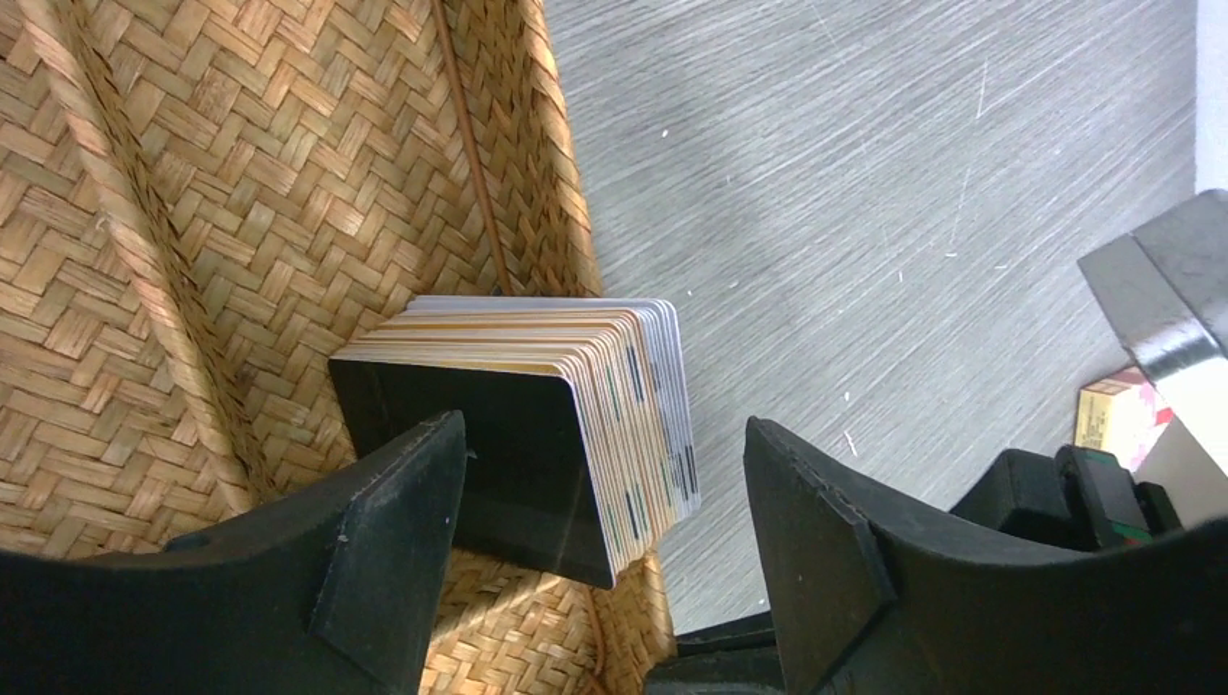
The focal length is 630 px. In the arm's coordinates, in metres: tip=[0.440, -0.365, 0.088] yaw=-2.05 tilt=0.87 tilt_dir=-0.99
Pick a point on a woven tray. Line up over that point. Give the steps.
Woven tray: at (287, 162)
Going straight down, the gripper lands at: (600, 426)
Offset right in the image: about -0.060 m
Offset up in the image: about 0.065 m
Image right, in the arm's axes = (cos(yaw), sin(yaw)) = (cos(-2.05), sin(-2.05)) = (-0.461, -0.887)
Image up, in the arm's axes = (-sin(yaw), cos(yaw)) = (0.887, -0.461)
Move = offset right * image right + offset up * image up = -0.060 * (-0.461, -0.887) + 0.065 * (0.887, -0.461) = (0.085, 0.023) m
Target = tip + move = (0.440, -0.365) + (0.085, 0.023) = (0.525, -0.342) m
Distance to move = sqrt(0.085^2 + 0.023^2) = 0.088 m
Lined up before the move (within 0.02 m)? 0.088 >= 0.02, so no
